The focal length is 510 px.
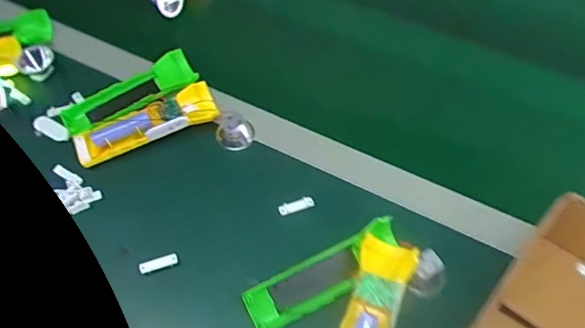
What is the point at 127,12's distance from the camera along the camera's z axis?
96.2 centimetres

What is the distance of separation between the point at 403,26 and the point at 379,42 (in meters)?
0.046

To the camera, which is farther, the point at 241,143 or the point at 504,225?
the point at 241,143

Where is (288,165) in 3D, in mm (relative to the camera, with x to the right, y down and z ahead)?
(-5, 1, 576)

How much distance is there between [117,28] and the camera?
0.996 meters

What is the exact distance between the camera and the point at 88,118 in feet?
1.992

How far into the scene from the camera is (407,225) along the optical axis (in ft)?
1.718

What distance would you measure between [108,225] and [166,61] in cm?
21.5

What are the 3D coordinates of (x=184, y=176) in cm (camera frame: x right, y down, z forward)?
(-12.3, 1.5, 57.9)

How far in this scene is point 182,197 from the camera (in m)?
0.572

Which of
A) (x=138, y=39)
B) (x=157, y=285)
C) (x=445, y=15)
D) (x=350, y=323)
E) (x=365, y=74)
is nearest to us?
(x=350, y=323)

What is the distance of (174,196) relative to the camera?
22.50 inches

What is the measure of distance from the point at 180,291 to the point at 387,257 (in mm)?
208

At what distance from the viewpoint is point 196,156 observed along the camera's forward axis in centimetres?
58.8

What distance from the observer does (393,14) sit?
0.818 meters

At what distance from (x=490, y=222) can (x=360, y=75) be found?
426 millimetres

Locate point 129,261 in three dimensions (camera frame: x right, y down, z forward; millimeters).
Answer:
(-167, 100, 519)

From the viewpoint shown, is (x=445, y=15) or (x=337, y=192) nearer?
(x=337, y=192)

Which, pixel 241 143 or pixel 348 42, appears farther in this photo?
pixel 348 42

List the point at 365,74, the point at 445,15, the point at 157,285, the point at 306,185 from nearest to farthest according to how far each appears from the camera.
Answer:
the point at 157,285
the point at 306,185
the point at 445,15
the point at 365,74

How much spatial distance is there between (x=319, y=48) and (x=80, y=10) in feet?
1.543

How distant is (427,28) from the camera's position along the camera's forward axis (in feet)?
2.657

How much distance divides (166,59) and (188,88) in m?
0.067
